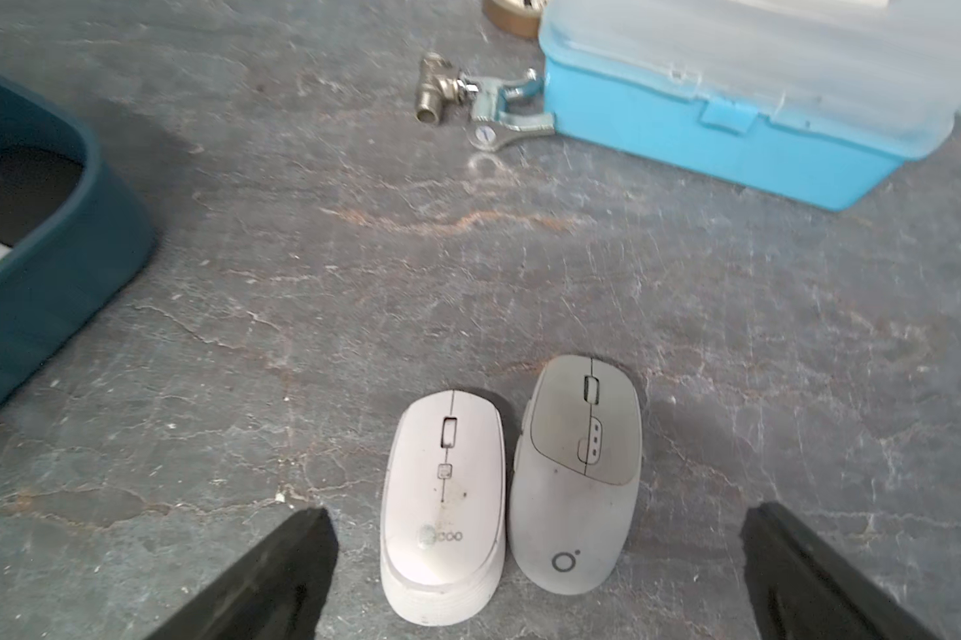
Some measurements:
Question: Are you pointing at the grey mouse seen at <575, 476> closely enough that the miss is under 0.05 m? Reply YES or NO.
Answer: NO.

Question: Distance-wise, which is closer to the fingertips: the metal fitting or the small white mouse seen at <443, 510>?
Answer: Checking the metal fitting against the small white mouse seen at <443, 510>, the one nearer my gripper is the small white mouse.

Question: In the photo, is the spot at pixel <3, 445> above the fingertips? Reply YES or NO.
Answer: YES.

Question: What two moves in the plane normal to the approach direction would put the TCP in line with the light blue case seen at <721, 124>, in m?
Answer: Before approaching the light blue case, the arm must first move 0.125 m right and 0.049 m up.

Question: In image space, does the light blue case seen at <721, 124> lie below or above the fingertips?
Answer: In the photo, the light blue case seen at <721, 124> is above the fingertips.

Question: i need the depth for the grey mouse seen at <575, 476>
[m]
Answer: By my estimate, the grey mouse seen at <575, 476> is 0.207 m from the camera.

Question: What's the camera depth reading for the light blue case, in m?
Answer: Relative to the camera, the light blue case sits at a depth of 0.305 m.

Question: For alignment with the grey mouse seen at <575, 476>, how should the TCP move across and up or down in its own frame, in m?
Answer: The alignment correction needed for the grey mouse seen at <575, 476> in gripper coordinates is 0.016 m right and 0.077 m down.

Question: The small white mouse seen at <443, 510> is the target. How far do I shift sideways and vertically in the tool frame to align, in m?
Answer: To line the gripper up with the small white mouse seen at <443, 510> in its own frame, it should move 0.045 m left and 0.087 m down.

